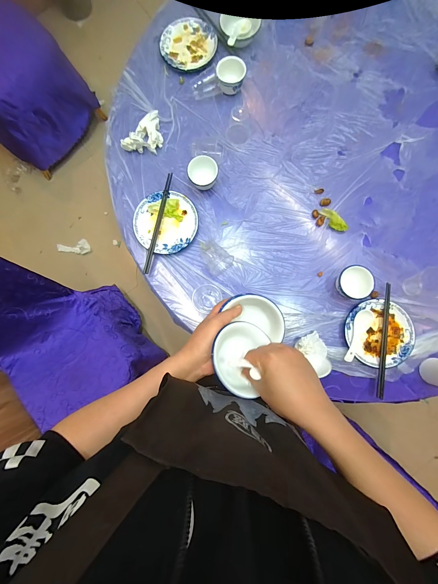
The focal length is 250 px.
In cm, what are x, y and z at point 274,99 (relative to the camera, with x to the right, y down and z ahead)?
(14.5, -50.4, 66.6)

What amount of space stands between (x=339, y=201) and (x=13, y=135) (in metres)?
1.431

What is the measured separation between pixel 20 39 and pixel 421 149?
1421mm

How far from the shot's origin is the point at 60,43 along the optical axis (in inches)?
53.68

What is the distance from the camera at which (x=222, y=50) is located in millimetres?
667

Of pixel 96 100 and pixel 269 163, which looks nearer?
pixel 269 163

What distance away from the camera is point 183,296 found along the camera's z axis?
64.5 cm

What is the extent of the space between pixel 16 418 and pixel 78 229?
0.977 metres

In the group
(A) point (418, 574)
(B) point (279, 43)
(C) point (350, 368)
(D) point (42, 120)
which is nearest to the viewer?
(A) point (418, 574)

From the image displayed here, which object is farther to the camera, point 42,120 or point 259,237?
point 42,120

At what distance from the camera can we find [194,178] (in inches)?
24.03

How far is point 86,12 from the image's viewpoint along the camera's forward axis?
4.426 ft

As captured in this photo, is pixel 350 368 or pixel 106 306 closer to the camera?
pixel 350 368

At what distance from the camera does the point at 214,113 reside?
660 mm

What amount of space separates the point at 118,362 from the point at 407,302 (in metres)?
0.935

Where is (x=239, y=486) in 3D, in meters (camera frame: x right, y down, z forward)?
(0.016, 0.144, 0.189)

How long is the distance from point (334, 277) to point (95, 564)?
2.050 ft

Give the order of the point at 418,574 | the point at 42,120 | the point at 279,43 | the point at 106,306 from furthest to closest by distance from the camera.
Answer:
the point at 42,120 > the point at 106,306 > the point at 279,43 > the point at 418,574

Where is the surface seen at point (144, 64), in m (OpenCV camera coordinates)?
(-0.195, -0.601, 0.672)

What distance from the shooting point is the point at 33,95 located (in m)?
1.091

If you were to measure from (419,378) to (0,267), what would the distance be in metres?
1.129

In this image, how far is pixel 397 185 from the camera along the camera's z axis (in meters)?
0.639

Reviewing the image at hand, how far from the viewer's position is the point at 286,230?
63.9 cm
